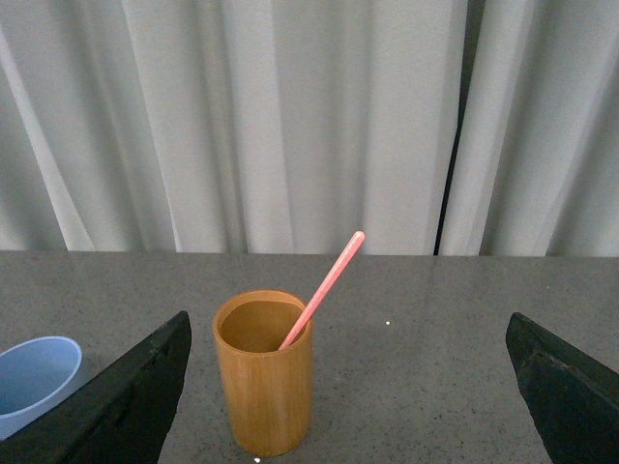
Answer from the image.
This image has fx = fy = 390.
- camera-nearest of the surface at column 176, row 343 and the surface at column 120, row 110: The surface at column 176, row 343
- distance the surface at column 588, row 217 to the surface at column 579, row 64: 10.3 inches
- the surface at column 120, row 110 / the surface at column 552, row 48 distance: 24.2 inches
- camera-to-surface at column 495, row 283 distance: 22.5 inches
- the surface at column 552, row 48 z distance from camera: 19.6 inches
